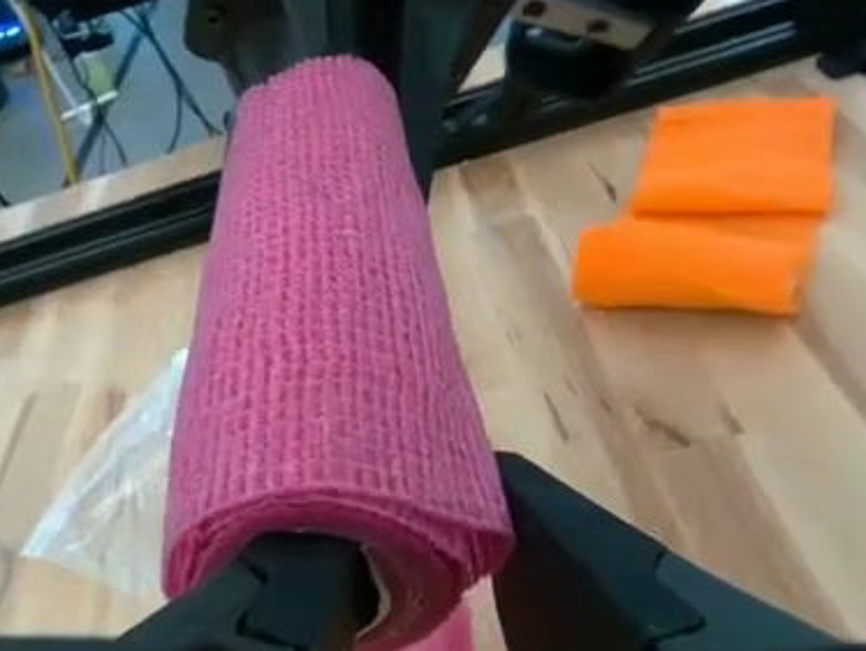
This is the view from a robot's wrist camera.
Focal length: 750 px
Which lateral direction increases the gripper's distance from the plastic wrapper at <96, 534>?
Right.
relative to the camera, is the plastic wrapper at <96, 534> farther or closer than the pink roll at <327, 445>?
Farther.
The plastic wrapper at <96, 534> is the destination. Which way should the pink roll at <327, 445> be pushed: left or right?
Left.
Quick question: up or down in the image to get the gripper closer to the plastic wrapper at <96, 534>?
Down.
